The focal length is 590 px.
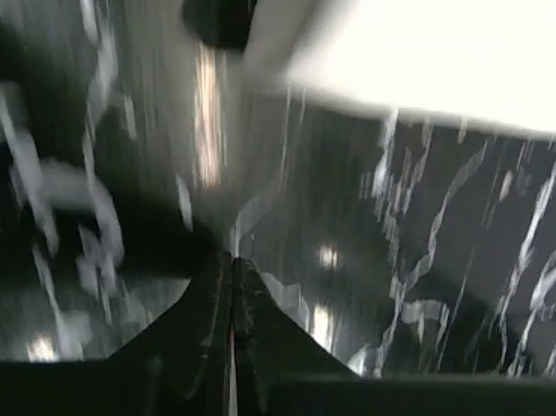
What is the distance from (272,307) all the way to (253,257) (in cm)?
5.3

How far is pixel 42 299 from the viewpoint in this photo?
0.408ft

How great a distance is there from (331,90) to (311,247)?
0.176 feet

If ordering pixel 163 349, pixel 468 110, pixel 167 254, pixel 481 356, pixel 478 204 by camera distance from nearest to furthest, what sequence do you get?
pixel 163 349 → pixel 167 254 → pixel 468 110 → pixel 478 204 → pixel 481 356

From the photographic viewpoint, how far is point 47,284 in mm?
123

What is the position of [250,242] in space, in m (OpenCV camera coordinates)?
(-0.008, 0.009, 0.157)

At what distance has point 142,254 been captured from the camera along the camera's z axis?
0.445ft

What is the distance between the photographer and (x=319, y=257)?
0.583 feet

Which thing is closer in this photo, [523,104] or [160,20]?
[160,20]

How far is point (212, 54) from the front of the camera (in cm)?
12.2

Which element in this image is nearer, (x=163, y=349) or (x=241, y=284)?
(x=163, y=349)

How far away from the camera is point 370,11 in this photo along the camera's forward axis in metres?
0.128

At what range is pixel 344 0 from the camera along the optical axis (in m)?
0.124

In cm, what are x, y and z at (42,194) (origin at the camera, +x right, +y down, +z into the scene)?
(-4.7, -0.3, 11.3)

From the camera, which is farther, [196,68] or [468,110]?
[468,110]

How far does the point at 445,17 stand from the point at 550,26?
0.045 meters

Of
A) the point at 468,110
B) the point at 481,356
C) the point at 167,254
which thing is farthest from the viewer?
the point at 481,356

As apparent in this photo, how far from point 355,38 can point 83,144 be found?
6.3 cm

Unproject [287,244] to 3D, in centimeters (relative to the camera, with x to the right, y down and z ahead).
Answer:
(0.2, 1.0, 16.6)

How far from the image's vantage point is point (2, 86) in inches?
3.89

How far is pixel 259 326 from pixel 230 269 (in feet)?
0.127

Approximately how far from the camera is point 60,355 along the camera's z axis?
0.441 feet

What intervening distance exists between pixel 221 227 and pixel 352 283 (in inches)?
2.55
